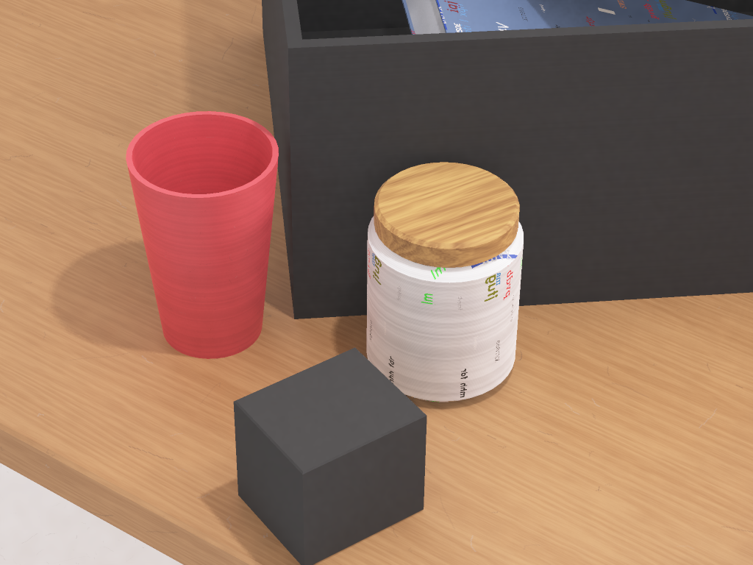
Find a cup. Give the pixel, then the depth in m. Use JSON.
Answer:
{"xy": [206, 231], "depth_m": 0.927}

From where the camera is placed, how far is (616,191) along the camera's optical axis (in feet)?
3.234

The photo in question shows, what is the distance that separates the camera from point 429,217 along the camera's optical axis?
0.917 metres

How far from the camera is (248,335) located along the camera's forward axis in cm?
99.2

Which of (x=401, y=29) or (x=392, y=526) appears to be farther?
(x=401, y=29)

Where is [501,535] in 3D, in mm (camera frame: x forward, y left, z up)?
(893, -59, -120)

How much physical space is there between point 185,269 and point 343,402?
126 mm

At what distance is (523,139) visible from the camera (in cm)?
95.9

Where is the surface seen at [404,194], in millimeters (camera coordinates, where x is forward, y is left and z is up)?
(932, -14, 43)

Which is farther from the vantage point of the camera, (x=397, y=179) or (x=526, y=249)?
(x=526, y=249)

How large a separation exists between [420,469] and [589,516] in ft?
0.283

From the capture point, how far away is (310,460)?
841 mm

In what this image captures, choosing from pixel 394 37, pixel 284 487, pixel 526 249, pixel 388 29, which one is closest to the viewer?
pixel 284 487

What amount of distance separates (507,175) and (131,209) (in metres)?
0.243

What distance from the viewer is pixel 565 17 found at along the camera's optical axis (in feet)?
3.619

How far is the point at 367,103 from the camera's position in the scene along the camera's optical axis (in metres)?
0.935

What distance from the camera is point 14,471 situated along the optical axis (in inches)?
86.43

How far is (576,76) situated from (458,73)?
2.34 inches
